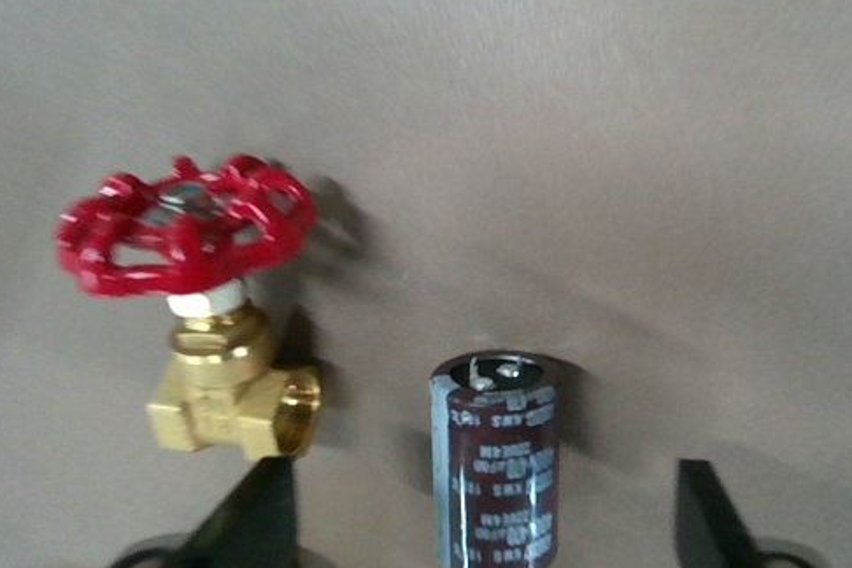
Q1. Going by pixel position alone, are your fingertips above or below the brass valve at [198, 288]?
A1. In the camera image, the fingertips are below the brass valve at [198, 288].

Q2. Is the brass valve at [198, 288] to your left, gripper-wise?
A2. Yes

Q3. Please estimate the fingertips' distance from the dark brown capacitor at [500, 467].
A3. Around 2 cm, I'd say.

